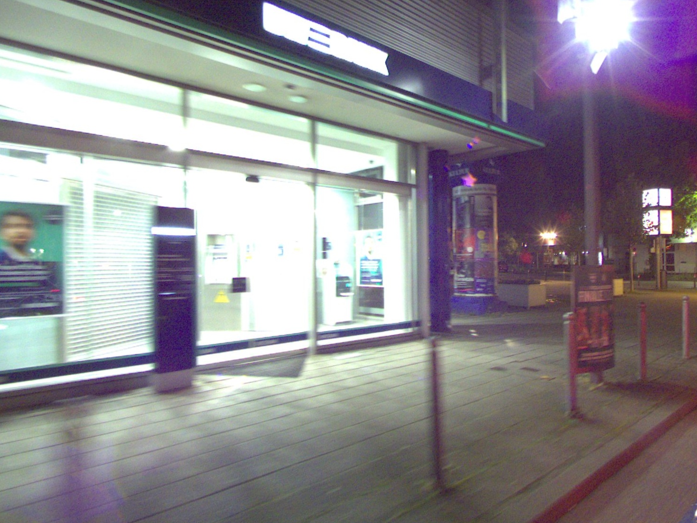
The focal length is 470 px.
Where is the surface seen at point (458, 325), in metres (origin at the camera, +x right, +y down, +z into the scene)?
(2.35, 1.30, 10.03)

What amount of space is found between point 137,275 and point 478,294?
9.28 m

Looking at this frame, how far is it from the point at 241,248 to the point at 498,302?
23.0 feet

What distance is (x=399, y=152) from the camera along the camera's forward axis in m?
8.60

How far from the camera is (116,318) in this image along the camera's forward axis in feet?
24.9

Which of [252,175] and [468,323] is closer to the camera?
[252,175]

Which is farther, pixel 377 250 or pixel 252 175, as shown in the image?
pixel 377 250

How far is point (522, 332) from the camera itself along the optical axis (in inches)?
357

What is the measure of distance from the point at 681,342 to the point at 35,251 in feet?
31.6

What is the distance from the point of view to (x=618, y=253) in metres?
54.0

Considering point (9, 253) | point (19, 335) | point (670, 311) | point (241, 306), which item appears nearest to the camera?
point (9, 253)

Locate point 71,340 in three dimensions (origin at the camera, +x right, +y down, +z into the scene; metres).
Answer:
(-3.93, 1.07, 6.65)

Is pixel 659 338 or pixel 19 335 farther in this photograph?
pixel 659 338

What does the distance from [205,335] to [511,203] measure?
168 ft

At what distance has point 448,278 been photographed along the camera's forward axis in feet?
30.1

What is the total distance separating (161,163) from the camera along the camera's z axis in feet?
18.7

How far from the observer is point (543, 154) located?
56.9 meters

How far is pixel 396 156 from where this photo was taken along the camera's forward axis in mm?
8611

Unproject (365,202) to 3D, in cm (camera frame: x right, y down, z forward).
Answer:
(39, -134, 1107)

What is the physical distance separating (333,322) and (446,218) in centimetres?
326

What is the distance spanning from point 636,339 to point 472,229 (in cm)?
513

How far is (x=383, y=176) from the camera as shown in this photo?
315 inches

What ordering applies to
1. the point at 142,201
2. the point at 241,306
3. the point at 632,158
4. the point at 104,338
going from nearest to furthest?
the point at 104,338 → the point at 142,201 → the point at 241,306 → the point at 632,158
